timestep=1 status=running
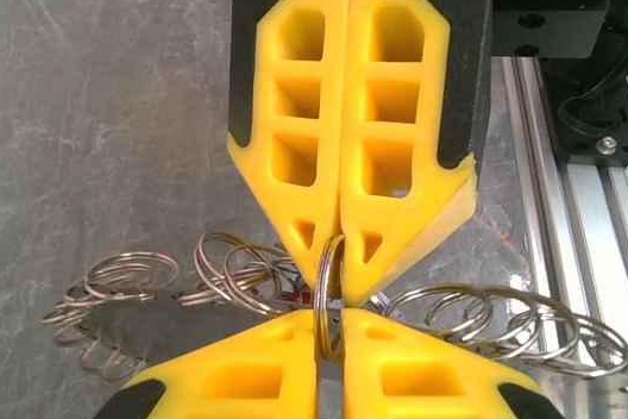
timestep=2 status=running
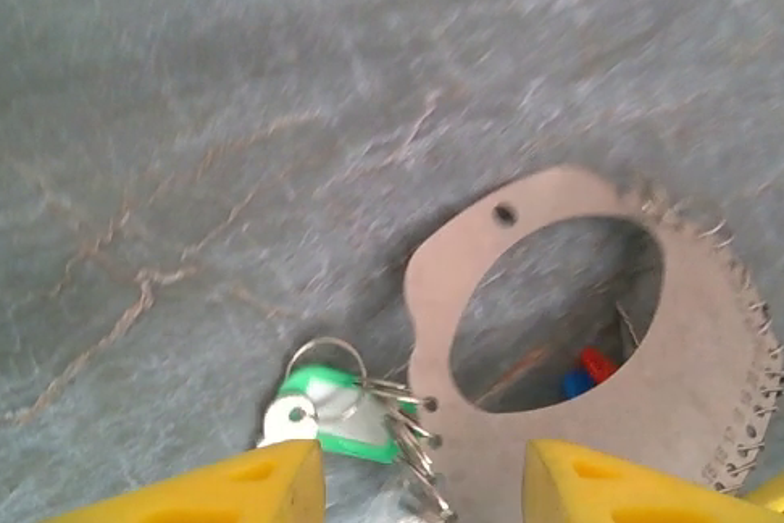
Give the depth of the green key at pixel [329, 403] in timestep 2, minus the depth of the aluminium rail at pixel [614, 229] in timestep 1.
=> -139 mm
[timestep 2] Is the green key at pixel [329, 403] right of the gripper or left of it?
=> left
